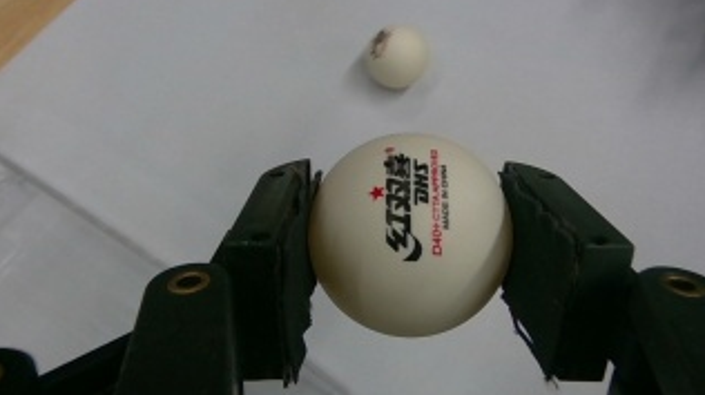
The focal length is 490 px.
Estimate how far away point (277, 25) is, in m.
0.343
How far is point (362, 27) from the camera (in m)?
0.345
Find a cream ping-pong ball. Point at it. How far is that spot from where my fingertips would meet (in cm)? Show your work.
Where the fingertips would meet: pixel (402, 217), depth ≈ 11.4 cm
Cream ping-pong ball: pixel (409, 219), depth ≈ 7.3 cm
Ahead = object depth − fingertip depth = 7.3 − 11.4 = -4.1 cm
Right of the fingertips ≈ -0.2 cm
Down from the fingertips ≈ -0.2 cm
Straight-line distance = √(ahead² + right² + down²) = √((-4.1)² + (-0.2)² + (-0.2)²) = 4.1 cm
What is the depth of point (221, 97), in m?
0.319
